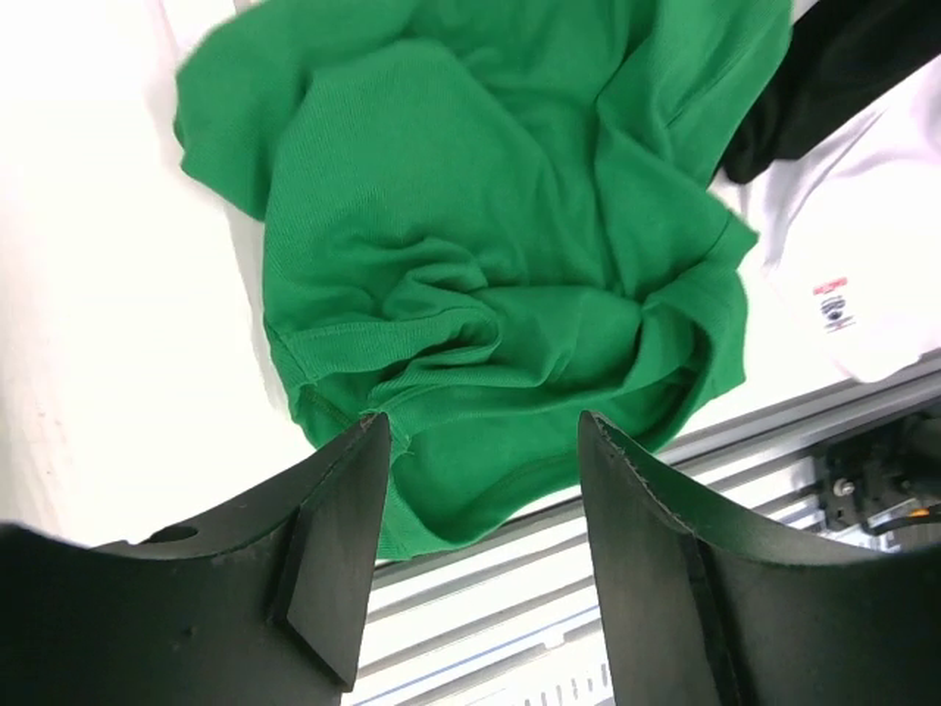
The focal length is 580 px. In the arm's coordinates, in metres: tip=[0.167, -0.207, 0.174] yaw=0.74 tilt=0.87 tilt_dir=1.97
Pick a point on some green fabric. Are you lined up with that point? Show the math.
Green fabric: at (505, 256)
Spot straight below the gripper: (376, 375)
Offset right in the picture ≈ 0.072 m
Offset up in the picture ≈ 0.061 m
Picture right, in the arm's axes = (cos(yaw), sin(yaw)) = (cos(0.74), sin(0.74)) = (0.738, 0.674)
Picture up, in the arm's axes = (-sin(yaw), cos(yaw)) = (-0.674, 0.738)
Move = offset right × picture right + offset up × picture up = 0.072 × (0.738, 0.674) + 0.061 × (-0.674, 0.738) = (0.012, 0.094) m
Target = tip + move = (0.167, -0.207) + (0.012, 0.094) = (0.179, -0.113) m
Length of the move = √(0.012² + 0.094²) = 0.095 m
Lined up (within 0.02 m)? 0.095 ≥ 0.02, so no
